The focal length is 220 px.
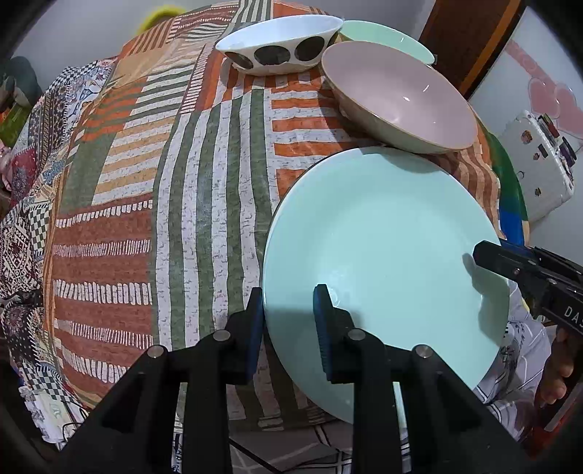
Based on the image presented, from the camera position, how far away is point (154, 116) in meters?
0.190

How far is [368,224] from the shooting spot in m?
0.140

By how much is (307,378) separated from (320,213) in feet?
0.307

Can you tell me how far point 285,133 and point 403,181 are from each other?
0.098 meters

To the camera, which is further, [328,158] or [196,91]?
[196,91]

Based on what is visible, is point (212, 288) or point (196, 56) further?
point (196, 56)

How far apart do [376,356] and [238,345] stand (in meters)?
0.049

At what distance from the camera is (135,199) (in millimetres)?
157

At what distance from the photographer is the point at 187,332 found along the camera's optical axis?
132 millimetres

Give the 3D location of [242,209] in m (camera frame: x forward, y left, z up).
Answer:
(0.156, 0.036, 0.018)

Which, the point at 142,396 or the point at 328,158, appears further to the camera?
the point at 328,158

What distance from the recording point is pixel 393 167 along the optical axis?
0.146 metres

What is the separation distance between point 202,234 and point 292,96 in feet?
0.466

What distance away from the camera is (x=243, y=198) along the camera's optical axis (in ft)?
0.519

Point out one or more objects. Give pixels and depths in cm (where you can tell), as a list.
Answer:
- striped patchwork cloth [182, 182]: 16.2 cm
- white appliance [539, 160]
- mint-green plate [379, 255]: 13.5 cm

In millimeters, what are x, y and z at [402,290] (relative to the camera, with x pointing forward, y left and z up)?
(129, -71, -35)

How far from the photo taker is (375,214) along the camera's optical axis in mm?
142

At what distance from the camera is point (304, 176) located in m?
0.135
